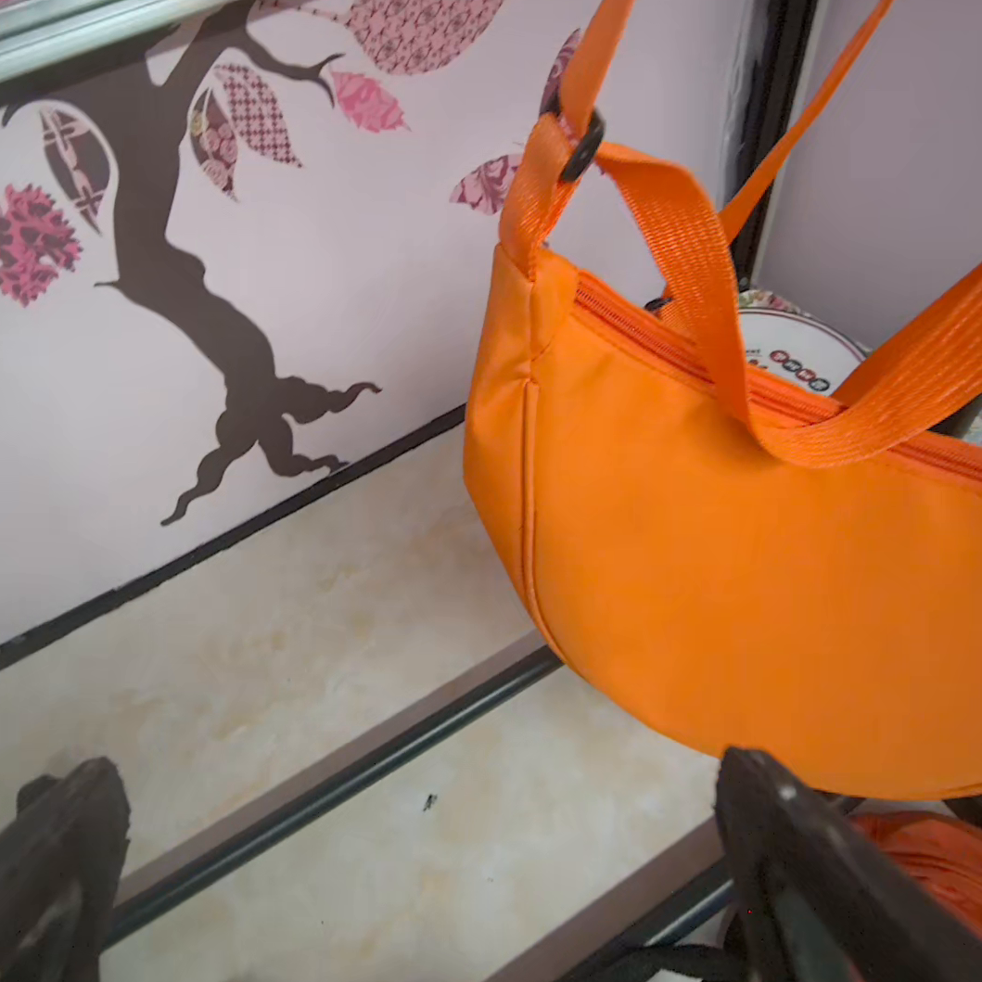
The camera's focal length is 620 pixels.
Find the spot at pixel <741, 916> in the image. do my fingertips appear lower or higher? Higher
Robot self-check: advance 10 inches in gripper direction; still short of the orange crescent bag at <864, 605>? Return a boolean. False
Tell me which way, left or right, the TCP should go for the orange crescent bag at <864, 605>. right
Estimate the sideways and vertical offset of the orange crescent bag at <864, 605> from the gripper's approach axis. 7.5 inches right; 3.3 inches down
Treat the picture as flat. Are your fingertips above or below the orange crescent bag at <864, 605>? Below
